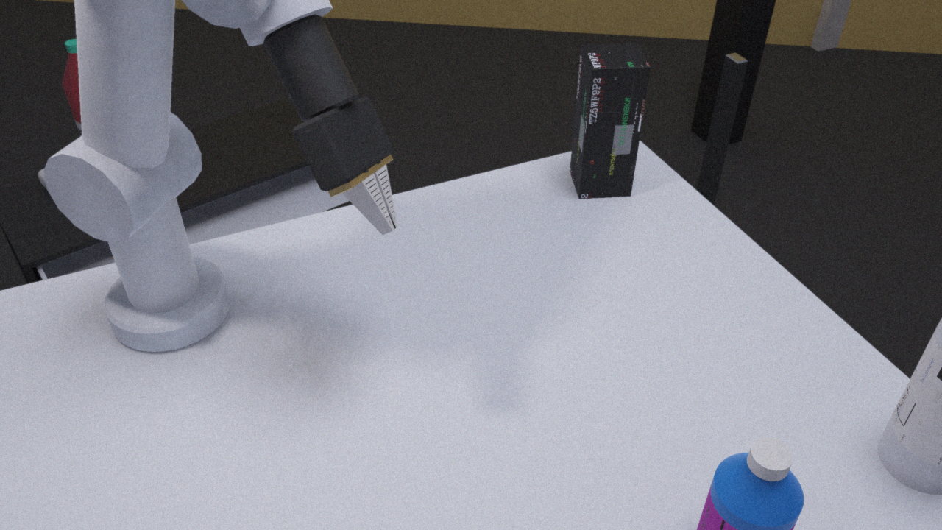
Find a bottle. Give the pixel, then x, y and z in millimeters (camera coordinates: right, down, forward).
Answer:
[754, 490], at (209, 166, 602)

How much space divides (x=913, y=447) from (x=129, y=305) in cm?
78.2

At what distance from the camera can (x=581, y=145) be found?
3.455 ft

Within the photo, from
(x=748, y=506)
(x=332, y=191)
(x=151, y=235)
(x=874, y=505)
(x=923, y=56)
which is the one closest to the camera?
(x=748, y=506)

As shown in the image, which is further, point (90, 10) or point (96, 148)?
point (96, 148)

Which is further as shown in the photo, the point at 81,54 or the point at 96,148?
the point at 96,148

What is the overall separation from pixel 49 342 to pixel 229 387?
0.720 feet

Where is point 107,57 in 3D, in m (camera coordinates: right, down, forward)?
(-0.294, -0.168, 0.662)

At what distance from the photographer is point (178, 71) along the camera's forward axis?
318.7 cm

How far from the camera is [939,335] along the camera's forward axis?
26.38 inches

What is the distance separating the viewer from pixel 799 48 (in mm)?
3342

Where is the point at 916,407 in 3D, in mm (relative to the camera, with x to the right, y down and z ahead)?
(385, 123, 705)

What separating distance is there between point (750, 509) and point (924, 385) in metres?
0.213

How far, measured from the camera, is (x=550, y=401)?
2.692 feet

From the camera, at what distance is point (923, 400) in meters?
0.694

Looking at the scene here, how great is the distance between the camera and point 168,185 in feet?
2.581

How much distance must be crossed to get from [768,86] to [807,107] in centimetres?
18.9

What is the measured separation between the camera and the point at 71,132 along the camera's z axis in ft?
9.289
